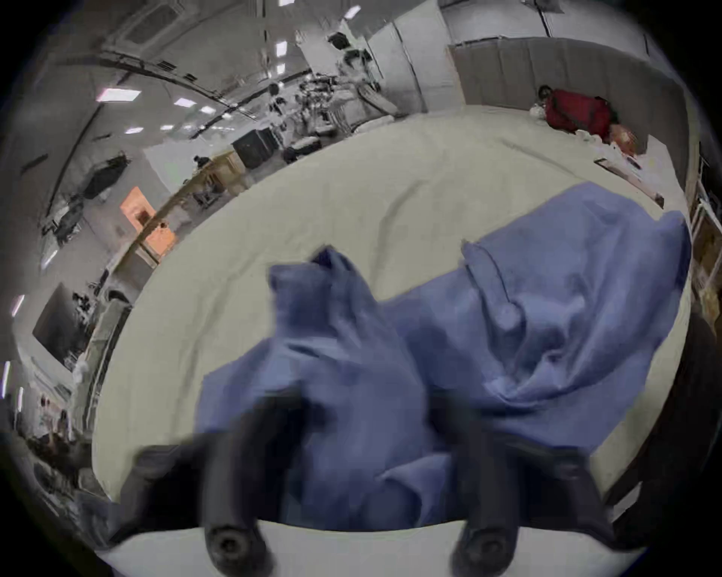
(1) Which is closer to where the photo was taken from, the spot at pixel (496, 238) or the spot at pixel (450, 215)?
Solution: the spot at pixel (496, 238)
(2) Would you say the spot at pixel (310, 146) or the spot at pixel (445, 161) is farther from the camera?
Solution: the spot at pixel (310, 146)
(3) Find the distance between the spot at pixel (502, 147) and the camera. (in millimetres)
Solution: roughly 282 millimeters
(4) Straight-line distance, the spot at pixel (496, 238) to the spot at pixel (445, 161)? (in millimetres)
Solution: roughly 222 millimeters
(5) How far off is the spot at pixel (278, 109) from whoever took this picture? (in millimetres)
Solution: roughly 2419 millimeters
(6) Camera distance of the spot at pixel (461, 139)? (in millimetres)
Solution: roughly 359 millimeters
